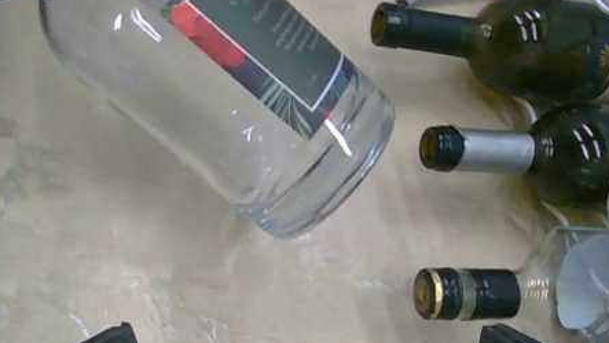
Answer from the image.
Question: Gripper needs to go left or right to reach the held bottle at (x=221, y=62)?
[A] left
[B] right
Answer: A

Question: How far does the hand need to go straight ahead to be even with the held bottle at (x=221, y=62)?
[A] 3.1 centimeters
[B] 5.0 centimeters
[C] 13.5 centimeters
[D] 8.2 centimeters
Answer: C

